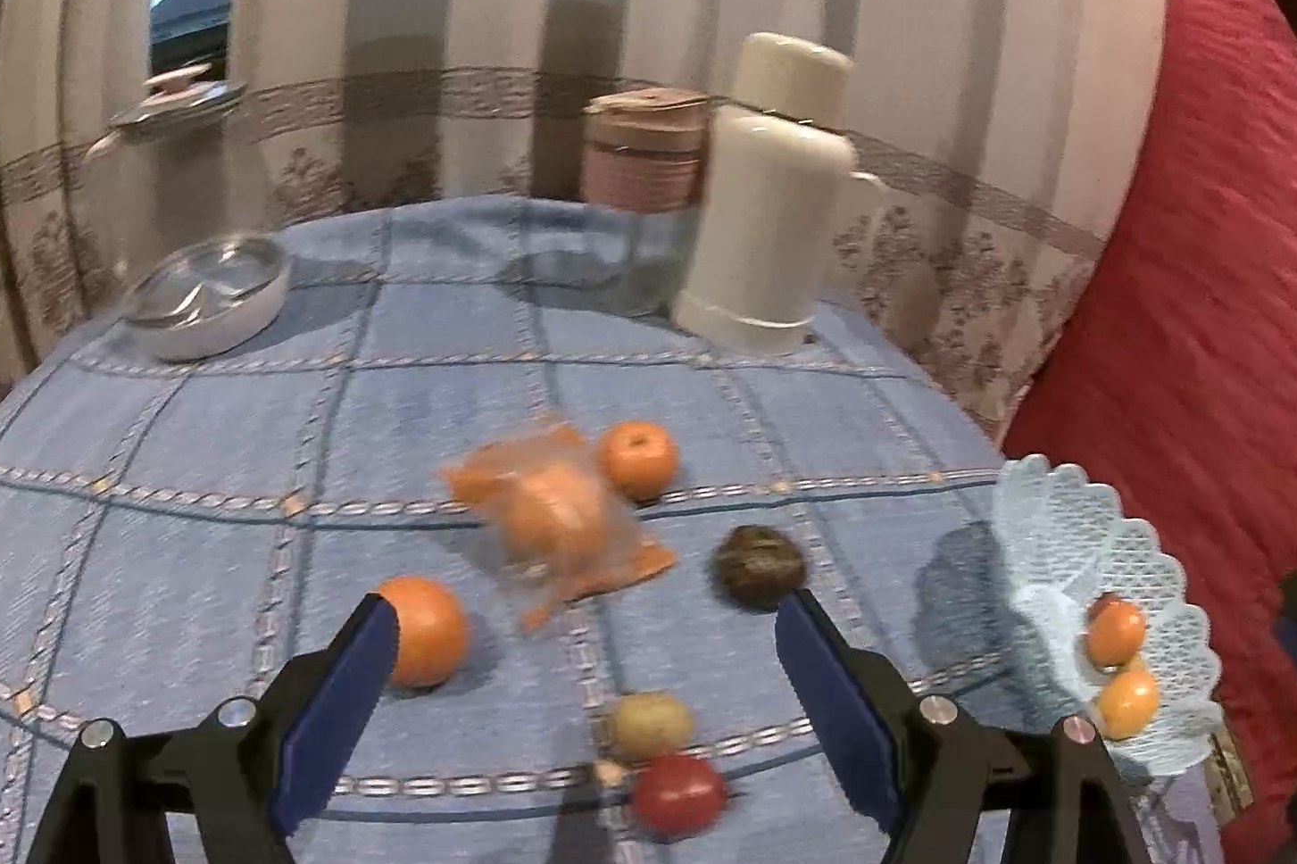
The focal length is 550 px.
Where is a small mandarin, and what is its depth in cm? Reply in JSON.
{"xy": [638, 461], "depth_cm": 25.8}
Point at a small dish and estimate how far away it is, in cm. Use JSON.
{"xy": [205, 298], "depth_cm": 33.1}
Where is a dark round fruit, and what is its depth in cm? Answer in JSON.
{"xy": [759, 566], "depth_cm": 22.4}
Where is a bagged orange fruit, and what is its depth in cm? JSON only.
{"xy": [558, 526], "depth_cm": 20.7}
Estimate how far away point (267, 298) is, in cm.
35.5
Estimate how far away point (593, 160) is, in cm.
35.6
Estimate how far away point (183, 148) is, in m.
0.254
